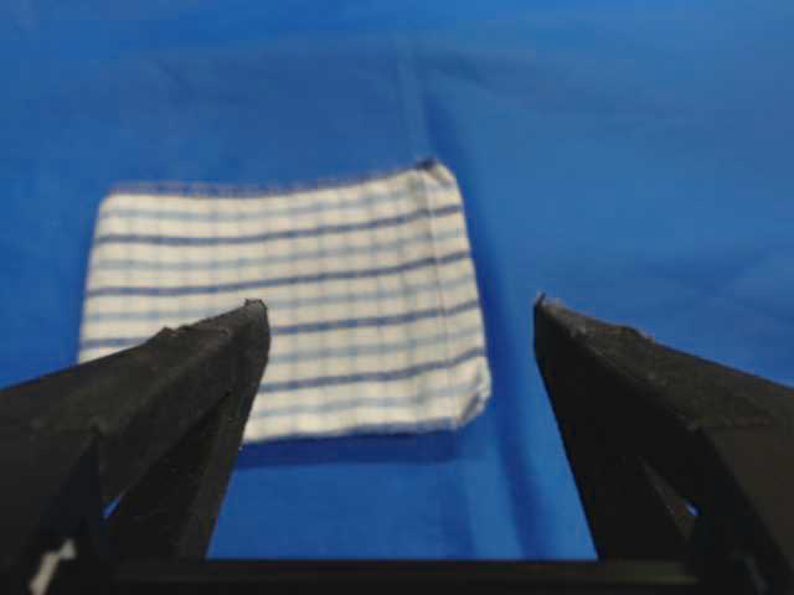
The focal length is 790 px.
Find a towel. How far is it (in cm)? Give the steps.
Pixel: (360, 267)
Opposite edges: (82, 324), (476, 292)
Size in the image = √((476 − 82)² + (324 − 292)²) = 395 px
True size ≈ 18.4 cm
Depth = focal length × true size / size in the image = 790 × 18.4 / 395 = 36.8 cm
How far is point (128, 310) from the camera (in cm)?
37.2
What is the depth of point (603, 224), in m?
0.390
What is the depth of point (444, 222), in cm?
38.3
